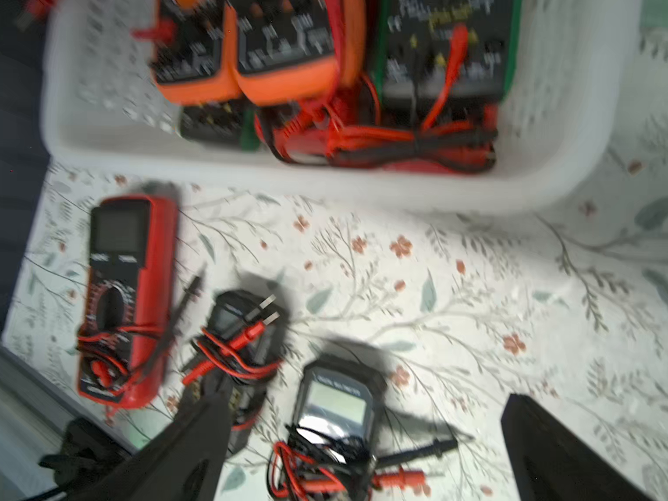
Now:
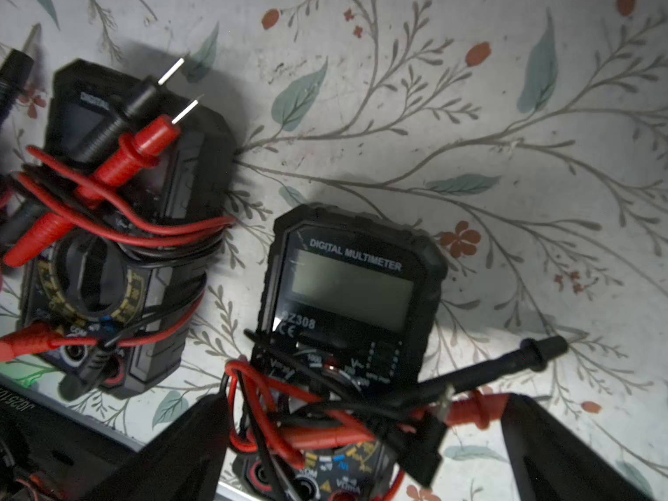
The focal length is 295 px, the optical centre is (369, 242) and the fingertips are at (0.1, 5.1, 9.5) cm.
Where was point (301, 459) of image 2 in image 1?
[307, 500]
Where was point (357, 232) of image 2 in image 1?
[339, 374]
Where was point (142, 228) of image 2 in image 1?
[245, 368]
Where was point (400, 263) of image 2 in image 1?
[359, 391]
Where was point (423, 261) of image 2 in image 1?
[370, 390]
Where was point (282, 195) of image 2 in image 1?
[309, 347]
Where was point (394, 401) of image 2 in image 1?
[356, 468]
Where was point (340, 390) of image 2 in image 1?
[330, 461]
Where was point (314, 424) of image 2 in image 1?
[315, 476]
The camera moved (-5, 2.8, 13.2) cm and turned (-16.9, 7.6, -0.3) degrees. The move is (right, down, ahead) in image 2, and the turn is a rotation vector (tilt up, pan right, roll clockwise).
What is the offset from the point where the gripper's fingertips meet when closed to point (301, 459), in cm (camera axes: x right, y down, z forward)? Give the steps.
Match in image 1: (307, 500)
Lens distortion: small, but non-square pixels can throw off triangulation
Estimated depth ≈ 10.2 cm
Right of the camera ≈ -2.3 cm
Down from the camera ≈ 7.0 cm
From the fingertips = (right, down, depth) − fingertips = (-2.3, 7.0, 10.2) − (0.1, 5.1, 9.5) = (-2.4, 1.9, 0.7) cm
Between the fingers? no
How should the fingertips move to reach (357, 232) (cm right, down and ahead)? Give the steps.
Match in image 1: (339, 374)
Lens distortion: small
Corrected for the turn = (339, 374) rotated by (16.9, -7.6, 0.3) degrees = (302, 281)
Parallax in x = 302 − 357 = -55 px
Pixels from centre = 302 − 369 = -67 px
Depth = (focal length × move right − pixels from centre × move ahead) / parallax = (295 × (-5) − (-67) × 13.2) / (-55) = (-1475 − (-884.4)) / (-55) = -590.6 / (-55) = 10.7 cm
Right of the camera = (x − centre x) × depth / focal length = (357 − 369) × 10.7 / 295 = -0.4 cm
Down from the camera = (y − centre y) × depth / focal length = (232 − 242) × 10.7 / 295 = -0.4 cm
From the fingertips = (right, down, depth) − fingertips = (-0.4, -0.4, 10.7) − (0.1, 5.1, 9.5) = (-0.5, -5.5, 1.2) cm
Between the fingers? no
